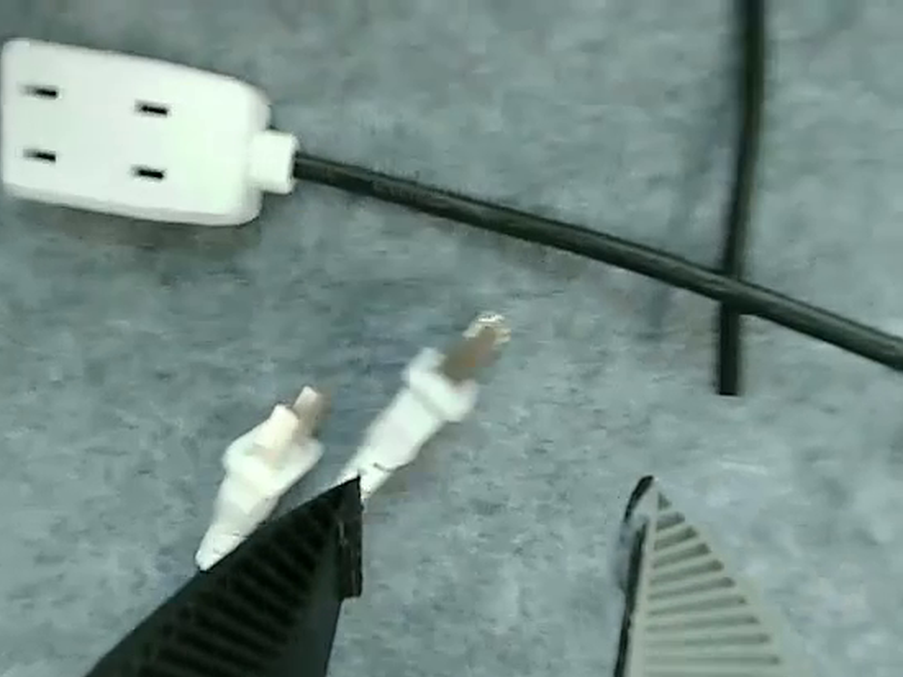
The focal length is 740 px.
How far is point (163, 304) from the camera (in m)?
0.169
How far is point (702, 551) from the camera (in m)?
0.107
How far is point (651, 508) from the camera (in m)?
0.117
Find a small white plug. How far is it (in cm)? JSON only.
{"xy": [267, 459], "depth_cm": 15.2}
